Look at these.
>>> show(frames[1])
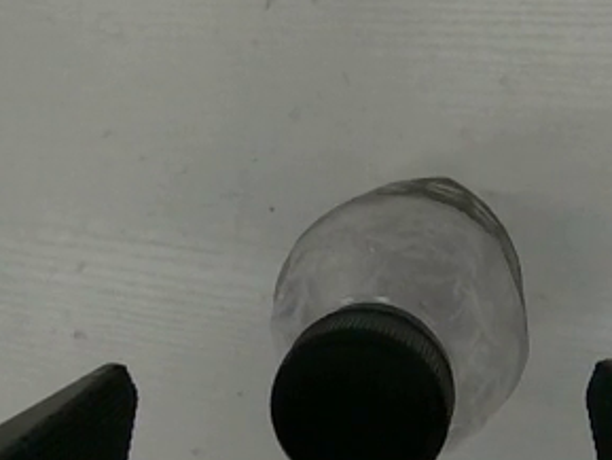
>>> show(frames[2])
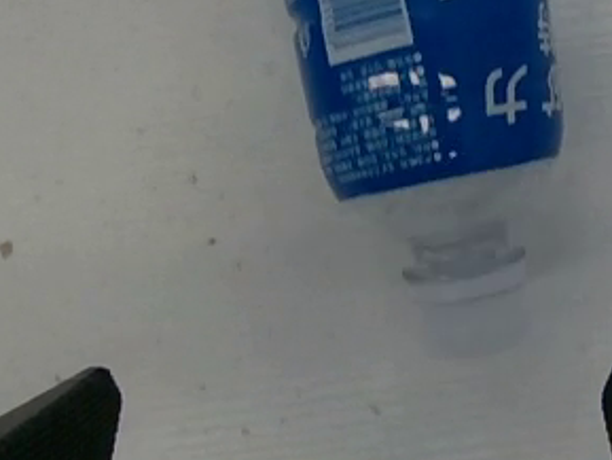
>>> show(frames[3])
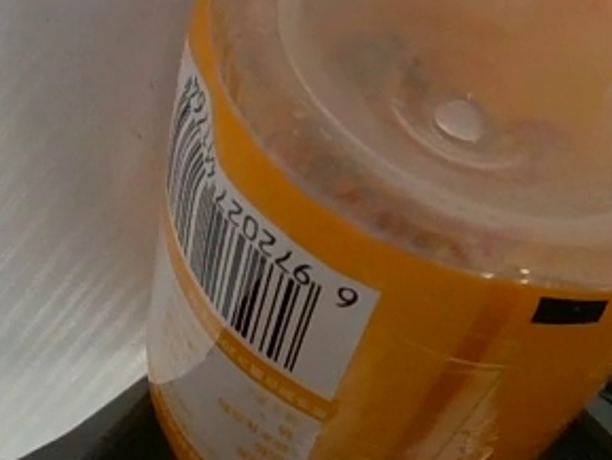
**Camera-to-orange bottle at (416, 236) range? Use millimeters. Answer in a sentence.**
Measured from the camera, the orange bottle at (416, 236) is 73 mm away.

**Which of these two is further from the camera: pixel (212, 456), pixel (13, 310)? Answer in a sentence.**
Seen from the camera, of pixel (212, 456) and pixel (13, 310) the further one is pixel (13, 310).

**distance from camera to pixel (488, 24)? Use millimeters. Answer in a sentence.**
Looking through the camera, pixel (488, 24) is about 100 mm away.

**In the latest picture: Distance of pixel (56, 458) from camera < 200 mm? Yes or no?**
yes

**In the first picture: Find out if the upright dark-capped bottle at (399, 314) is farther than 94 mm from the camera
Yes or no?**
yes

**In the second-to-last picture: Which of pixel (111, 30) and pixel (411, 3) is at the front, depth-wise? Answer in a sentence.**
In the depth comparison of pixel (111, 30) and pixel (411, 3), the closer one is pixel (411, 3).

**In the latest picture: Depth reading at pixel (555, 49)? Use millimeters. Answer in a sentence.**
The distance from the camera to pixel (555, 49) is 99 mm.

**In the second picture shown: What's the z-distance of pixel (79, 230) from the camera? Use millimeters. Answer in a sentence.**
The picture puts pixel (79, 230) at a depth of 275 mm.

